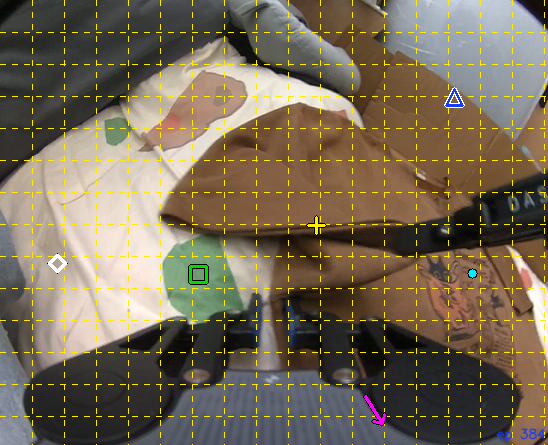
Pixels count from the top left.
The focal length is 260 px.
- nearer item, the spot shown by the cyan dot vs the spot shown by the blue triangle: spot shown by the cyan dot
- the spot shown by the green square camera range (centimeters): 14.8
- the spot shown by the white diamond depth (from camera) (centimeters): 12.3
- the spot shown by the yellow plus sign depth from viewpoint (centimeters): 15.1
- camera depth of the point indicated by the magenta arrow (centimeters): 4.0
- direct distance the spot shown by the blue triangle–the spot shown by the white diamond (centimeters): 66.3
